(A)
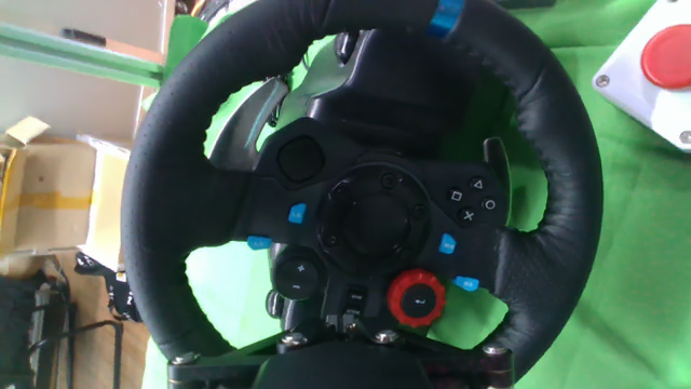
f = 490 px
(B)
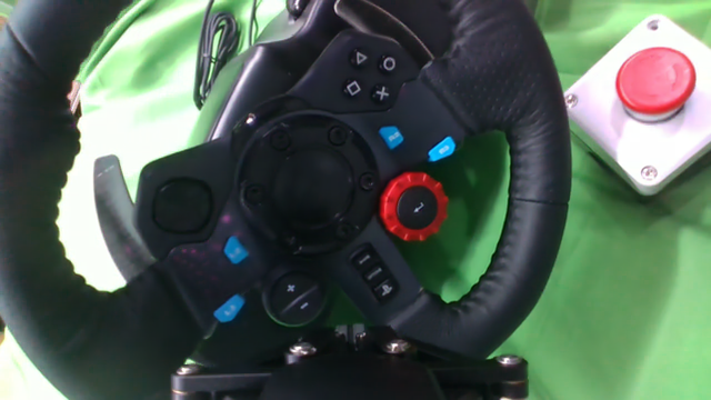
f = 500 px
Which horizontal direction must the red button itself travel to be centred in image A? left
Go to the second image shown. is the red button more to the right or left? right
